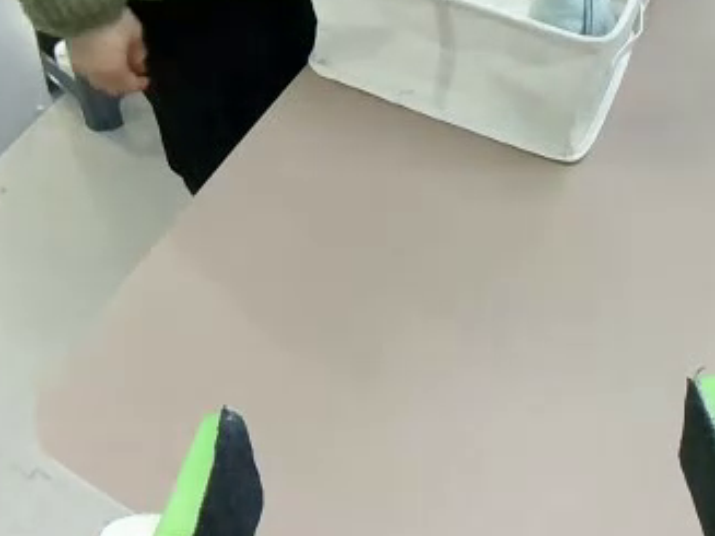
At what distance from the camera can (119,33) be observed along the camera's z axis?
0.65 metres

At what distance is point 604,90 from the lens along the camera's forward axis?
26.04 inches

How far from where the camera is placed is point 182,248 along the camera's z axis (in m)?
0.63

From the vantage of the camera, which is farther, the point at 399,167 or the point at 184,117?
the point at 184,117

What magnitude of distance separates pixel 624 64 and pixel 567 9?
180 mm

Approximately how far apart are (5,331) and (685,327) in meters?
1.42

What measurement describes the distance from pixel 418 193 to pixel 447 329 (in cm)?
13.0

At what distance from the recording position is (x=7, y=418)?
1470 millimetres

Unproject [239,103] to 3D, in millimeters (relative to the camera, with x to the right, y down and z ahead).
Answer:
(-134, -183, 871)

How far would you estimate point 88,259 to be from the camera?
1683 millimetres

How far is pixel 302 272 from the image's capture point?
618 mm

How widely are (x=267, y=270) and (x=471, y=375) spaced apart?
0.582 ft

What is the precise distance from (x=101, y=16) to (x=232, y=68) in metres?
0.23

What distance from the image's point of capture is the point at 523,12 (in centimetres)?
78.9

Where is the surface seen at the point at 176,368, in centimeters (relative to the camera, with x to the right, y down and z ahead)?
(-13.3, 7.5, 57.1)

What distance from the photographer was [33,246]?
1.70 meters

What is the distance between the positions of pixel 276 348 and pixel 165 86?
1.290 feet

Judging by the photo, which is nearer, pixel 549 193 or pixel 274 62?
pixel 549 193

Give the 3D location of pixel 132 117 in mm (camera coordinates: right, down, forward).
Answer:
(-571, -372, 1922)

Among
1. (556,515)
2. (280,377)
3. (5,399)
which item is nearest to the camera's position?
(556,515)

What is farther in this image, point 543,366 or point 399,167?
point 399,167

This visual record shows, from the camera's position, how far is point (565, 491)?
521mm

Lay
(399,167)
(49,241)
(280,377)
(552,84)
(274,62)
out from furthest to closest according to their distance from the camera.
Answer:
1. (49,241)
2. (274,62)
3. (399,167)
4. (552,84)
5. (280,377)
